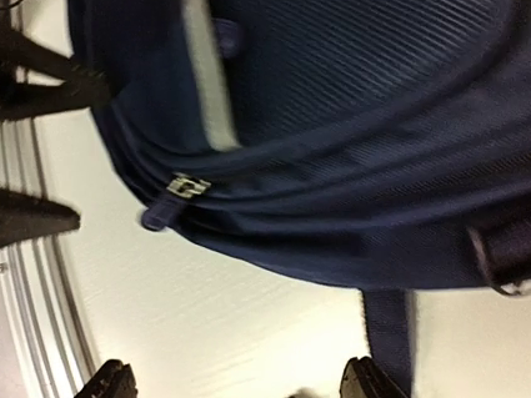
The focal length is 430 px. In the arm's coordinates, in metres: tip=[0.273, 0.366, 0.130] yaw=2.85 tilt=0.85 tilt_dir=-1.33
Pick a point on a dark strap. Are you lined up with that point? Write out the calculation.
Dark strap: at (389, 307)
Going straight down, the gripper lands at: (373, 316)
Offset right in the picture ≈ 0.008 m
Offset up in the picture ≈ 0.005 m
Picture right, in the arm's axes = (cos(yaw), sin(yaw)) = (cos(2.85), sin(2.85)) = (-0.958, 0.287)
Picture up, in the arm's axes = (-sin(yaw), cos(yaw)) = (-0.287, -0.958)
Move = offset right * picture right + offset up * picture up = 0.008 * (-0.958, 0.287) + 0.005 * (-0.287, -0.958) = (-0.009, -0.002) m
Goal = tip + move = (0.273, 0.366) + (-0.009, -0.002) = (0.264, 0.364) m
Length of the move = sqrt((-0.009)^2 + (-0.002)^2) = 0.009 m
Lined up (within 0.02 m)? 0.009 < 0.02, so yes
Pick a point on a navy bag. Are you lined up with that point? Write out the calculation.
Navy bag: at (355, 105)
Going straight down, the gripper lands at: (373, 316)
Offset right in the picture ≈ 0.022 m, after correcting for the viewing angle (in raw pixels, the point is left of the landing spot)
Offset up in the picture ≈ 0.071 m
Picture right, in the arm's axes = (cos(yaw), sin(yaw)) = (cos(2.85), sin(2.85)) = (-0.958, 0.287)
Picture up, in the arm's axes = (-sin(yaw), cos(yaw)) = (-0.287, -0.958)
Move = offset right * picture right + offset up * picture up = 0.022 * (-0.958, 0.287) + 0.071 * (-0.287, -0.958) = (-0.041, -0.062) m
Goal = tip + move = (0.273, 0.366) + (-0.041, -0.062) = (0.232, 0.304) m
Length of the move = sqrt((-0.041)^2 + (-0.062)^2) = 0.074 m
Lined up (within 0.02 m)? 0.074 >= 0.02, so no
